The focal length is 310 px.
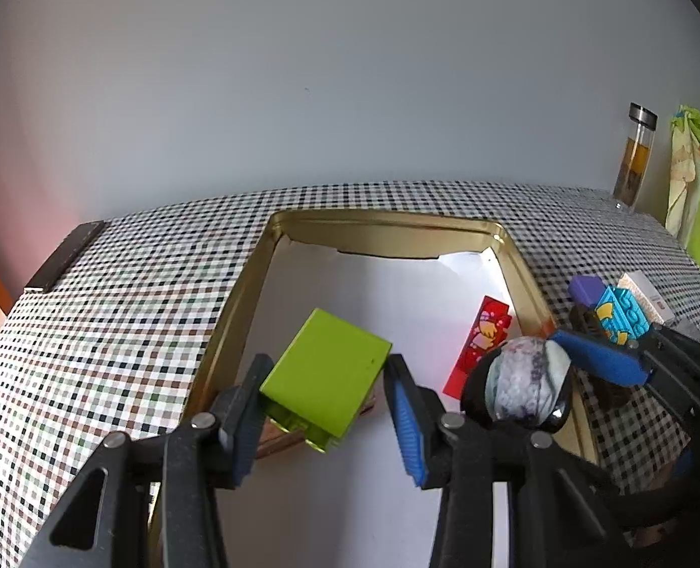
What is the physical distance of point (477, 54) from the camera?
0.287m

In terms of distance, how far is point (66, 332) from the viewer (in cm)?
19.0

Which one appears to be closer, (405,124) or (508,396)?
(508,396)

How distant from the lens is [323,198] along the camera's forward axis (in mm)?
351

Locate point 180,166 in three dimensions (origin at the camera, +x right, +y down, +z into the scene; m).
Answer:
(-0.225, -0.160, 0.345)

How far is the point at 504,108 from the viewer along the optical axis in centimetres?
33.7

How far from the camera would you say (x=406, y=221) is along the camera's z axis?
23.1cm

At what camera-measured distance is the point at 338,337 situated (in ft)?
0.335

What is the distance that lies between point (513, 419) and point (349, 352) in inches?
2.69

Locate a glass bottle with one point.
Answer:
[636, 158]

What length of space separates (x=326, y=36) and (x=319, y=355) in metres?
0.351

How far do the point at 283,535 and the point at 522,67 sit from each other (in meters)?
0.527

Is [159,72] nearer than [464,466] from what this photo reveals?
No

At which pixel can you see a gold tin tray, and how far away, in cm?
[387,217], 23.1 cm

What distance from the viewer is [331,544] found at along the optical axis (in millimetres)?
101

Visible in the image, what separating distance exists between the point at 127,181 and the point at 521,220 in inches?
20.91

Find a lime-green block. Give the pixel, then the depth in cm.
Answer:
[327, 374], 9.4 cm

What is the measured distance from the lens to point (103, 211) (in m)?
0.356

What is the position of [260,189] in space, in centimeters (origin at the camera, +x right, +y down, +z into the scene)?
(-12.0, -12.9, 39.0)
